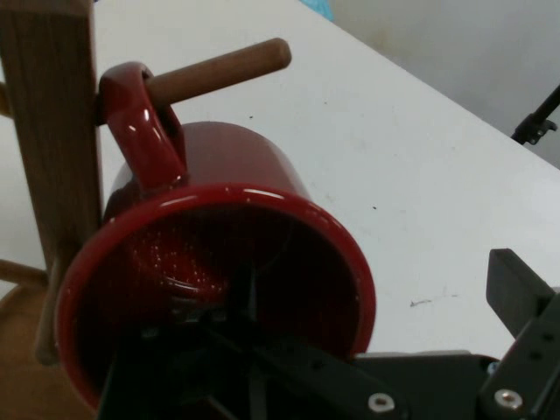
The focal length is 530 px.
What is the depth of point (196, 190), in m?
0.149
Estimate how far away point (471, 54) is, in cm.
103.2
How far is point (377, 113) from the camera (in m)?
0.589
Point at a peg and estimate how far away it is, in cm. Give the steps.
Location: (219, 72)
Endpoints: (149, 94), (290, 50)
Apparent size = √((290 - 149)² + (94 - 50)²) = 148 px
Real size ≈ 4.5 cm
Depth = focal length × real size / apparent size = 530 × 4.5 / 148 = 16.1 cm
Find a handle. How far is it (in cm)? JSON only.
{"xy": [140, 122], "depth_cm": 15.6}
